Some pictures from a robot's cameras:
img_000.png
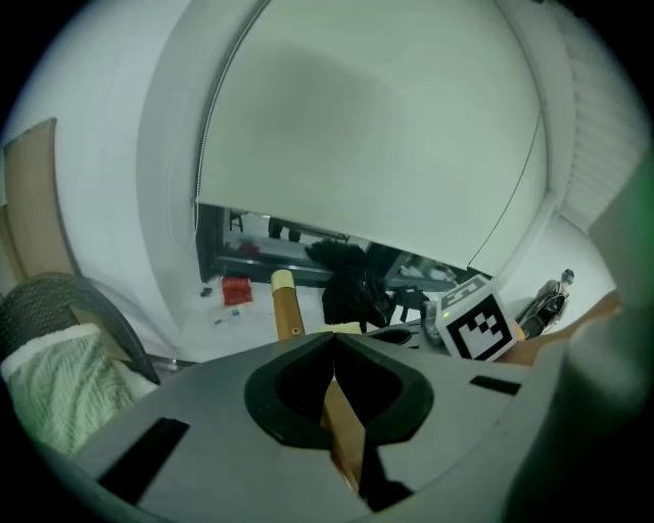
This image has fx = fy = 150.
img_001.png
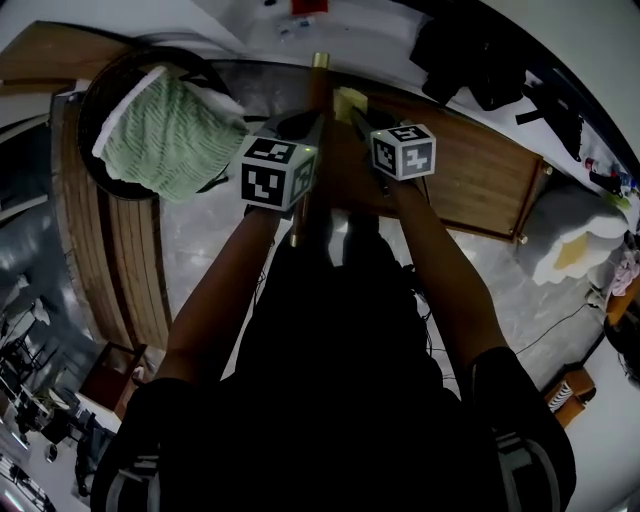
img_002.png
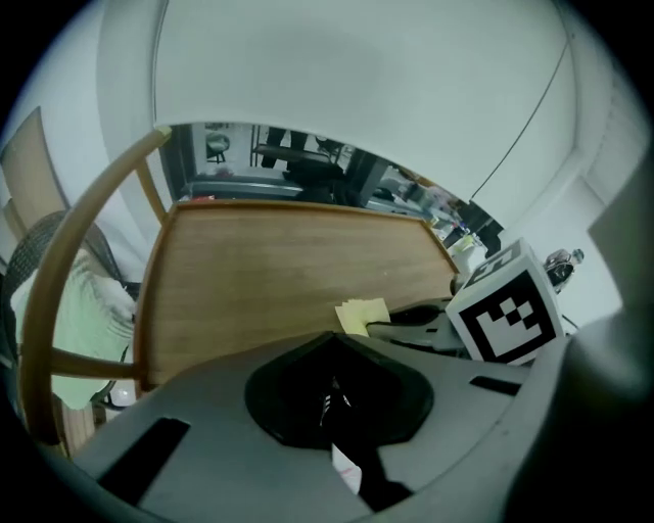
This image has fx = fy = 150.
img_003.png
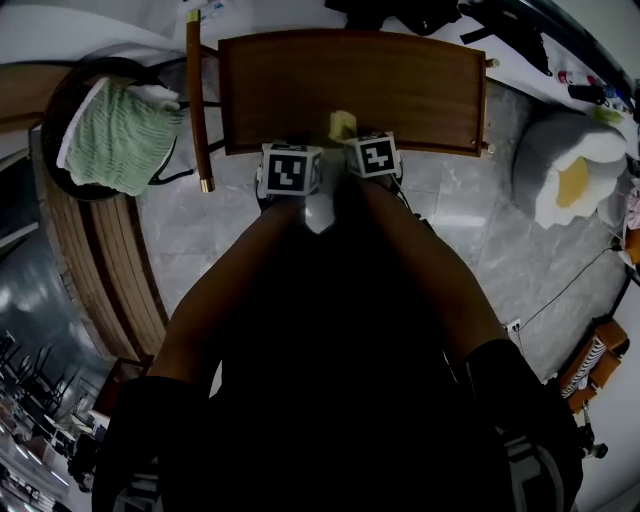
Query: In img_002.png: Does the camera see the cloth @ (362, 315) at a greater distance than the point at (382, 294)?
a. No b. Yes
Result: a.
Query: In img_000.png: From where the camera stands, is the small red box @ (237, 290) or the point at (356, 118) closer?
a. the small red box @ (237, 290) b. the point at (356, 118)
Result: b.
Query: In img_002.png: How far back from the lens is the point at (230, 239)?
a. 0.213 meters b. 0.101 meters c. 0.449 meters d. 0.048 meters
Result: a.
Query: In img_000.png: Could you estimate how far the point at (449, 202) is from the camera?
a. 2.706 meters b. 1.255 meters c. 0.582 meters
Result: c.
